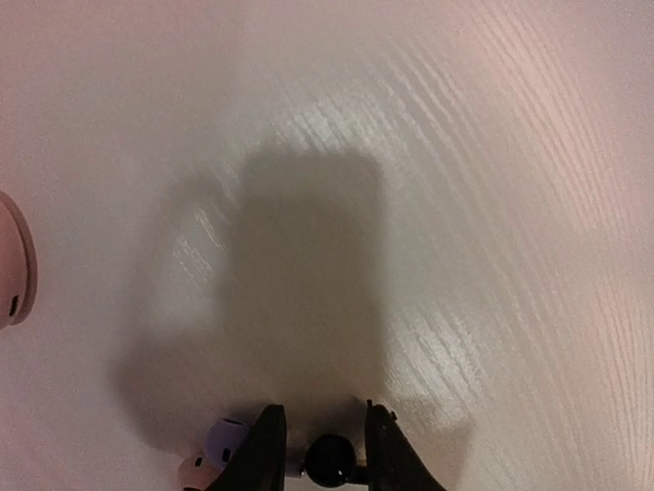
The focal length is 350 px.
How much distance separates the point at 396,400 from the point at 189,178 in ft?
0.277

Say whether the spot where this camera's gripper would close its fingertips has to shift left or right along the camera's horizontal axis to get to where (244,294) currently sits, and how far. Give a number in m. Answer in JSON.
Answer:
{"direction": "left", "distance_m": 0.021}

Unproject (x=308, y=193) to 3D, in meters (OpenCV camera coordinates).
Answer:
(-0.004, -0.011, 0.084)

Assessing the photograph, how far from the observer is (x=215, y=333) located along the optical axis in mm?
89

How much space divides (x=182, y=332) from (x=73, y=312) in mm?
40

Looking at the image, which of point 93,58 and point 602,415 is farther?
point 602,415

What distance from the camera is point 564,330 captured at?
0.091m

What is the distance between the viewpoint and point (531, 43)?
7.8 cm

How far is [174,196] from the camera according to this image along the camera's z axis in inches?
3.30

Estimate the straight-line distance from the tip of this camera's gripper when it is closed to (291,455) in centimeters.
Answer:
1.9

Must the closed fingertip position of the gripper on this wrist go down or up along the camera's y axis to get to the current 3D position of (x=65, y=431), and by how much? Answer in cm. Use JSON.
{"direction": "down", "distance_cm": 2.2}

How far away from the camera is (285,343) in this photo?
90 mm

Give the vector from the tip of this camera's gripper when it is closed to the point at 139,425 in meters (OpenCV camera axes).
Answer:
(-0.062, 0.009, 0.002)

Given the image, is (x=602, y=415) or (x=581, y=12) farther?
(x=602, y=415)

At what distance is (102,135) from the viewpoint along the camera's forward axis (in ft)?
0.265

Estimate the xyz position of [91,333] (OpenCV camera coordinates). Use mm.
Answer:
(-73, 29, 89)

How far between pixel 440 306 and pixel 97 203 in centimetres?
9.9

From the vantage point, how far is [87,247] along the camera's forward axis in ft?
0.280

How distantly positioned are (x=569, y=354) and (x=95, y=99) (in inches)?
6.61

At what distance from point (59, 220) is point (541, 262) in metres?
0.143

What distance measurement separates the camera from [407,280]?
3.46 inches

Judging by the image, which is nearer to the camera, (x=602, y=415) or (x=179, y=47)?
(x=179, y=47)

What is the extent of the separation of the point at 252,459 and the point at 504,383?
0.255 feet

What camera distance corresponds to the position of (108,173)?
0.082 metres

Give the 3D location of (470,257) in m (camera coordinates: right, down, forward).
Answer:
(0.039, 0.005, 0.087)
